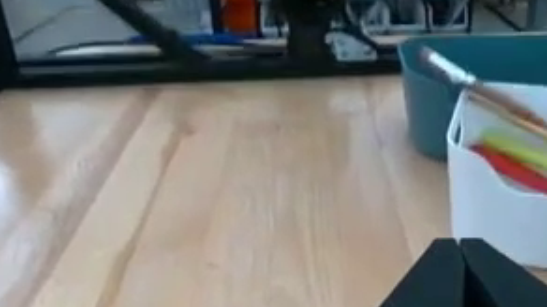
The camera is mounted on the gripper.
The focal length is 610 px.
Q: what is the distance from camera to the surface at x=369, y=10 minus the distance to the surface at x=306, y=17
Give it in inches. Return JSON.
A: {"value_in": 62.0}
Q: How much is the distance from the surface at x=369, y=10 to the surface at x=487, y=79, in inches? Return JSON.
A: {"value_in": 69.7}
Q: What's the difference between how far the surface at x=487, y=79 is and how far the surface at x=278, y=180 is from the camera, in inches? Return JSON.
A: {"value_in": 3.3}
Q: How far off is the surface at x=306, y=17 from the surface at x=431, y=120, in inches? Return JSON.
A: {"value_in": 10.9}
